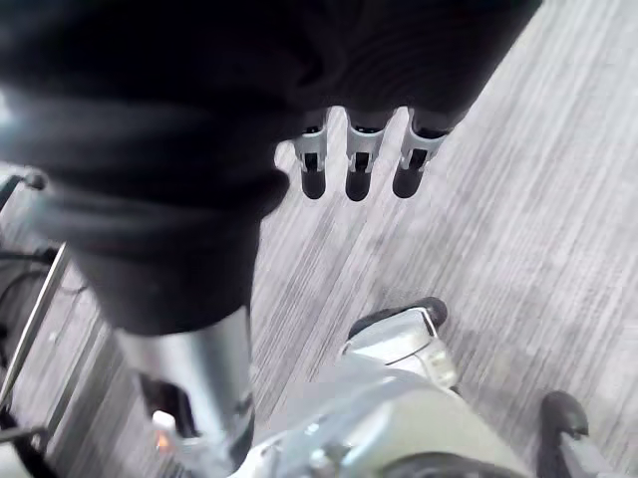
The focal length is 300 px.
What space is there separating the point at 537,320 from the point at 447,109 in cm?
56.5

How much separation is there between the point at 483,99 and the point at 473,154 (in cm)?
12.0

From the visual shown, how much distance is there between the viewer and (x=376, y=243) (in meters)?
0.60

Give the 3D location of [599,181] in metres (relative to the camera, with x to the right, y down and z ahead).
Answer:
(0.491, -0.117, 0.507)

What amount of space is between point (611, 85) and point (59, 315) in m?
1.32

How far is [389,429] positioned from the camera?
17.7cm

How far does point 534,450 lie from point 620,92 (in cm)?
62.9

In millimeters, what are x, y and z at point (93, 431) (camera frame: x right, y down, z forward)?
(-502, 420, 694)

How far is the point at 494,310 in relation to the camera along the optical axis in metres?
0.52

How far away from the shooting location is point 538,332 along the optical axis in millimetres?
497

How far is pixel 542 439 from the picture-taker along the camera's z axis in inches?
18.42

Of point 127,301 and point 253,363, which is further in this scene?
point 253,363

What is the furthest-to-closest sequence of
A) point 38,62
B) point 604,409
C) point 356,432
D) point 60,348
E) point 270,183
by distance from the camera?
point 60,348
point 604,409
point 356,432
point 270,183
point 38,62

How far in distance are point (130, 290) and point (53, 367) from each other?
988 mm

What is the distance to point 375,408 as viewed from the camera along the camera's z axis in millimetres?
196

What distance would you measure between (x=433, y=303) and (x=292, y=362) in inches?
11.47

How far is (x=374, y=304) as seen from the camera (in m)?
0.58

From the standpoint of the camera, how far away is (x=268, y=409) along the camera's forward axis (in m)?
0.59

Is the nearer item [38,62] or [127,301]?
[38,62]

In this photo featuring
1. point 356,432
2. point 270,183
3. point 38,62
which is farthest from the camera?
point 356,432

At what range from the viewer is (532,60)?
0.58m

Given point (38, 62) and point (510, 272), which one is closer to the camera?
point (38, 62)

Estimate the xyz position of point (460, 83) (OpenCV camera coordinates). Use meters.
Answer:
(0.035, -0.039, 0.070)
